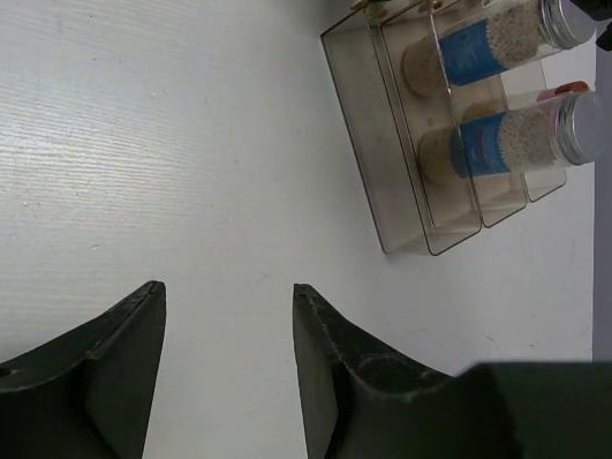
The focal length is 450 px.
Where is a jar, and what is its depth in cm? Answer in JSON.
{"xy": [558, 130], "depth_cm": 35.8}
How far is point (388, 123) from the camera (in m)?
0.432
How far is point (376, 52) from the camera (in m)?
0.389
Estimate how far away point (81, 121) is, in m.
0.326
